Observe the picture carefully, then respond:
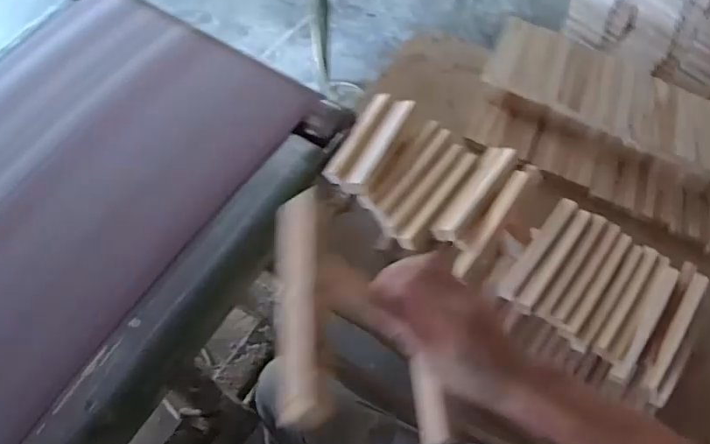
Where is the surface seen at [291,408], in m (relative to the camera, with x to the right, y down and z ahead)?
(-0.035, 0.102, 0.280)

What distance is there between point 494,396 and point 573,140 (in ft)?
1.919

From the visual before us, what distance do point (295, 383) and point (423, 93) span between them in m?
0.671

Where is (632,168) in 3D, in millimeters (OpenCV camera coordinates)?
(454, -75, 798)

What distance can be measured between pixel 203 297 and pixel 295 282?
0.888 feet

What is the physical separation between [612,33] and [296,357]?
1.766m

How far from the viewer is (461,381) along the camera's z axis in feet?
1.186

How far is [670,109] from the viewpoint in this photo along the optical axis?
2.262 feet

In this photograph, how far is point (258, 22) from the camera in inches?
75.55

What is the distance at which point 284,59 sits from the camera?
1.778m

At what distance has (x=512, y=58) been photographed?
722mm

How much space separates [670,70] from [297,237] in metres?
1.739

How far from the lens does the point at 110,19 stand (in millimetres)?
704

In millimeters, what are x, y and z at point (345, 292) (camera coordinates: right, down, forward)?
(-7, 51, 385)

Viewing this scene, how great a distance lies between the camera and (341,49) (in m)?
1.783

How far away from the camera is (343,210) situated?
25.43 inches

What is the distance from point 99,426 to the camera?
47.5 cm
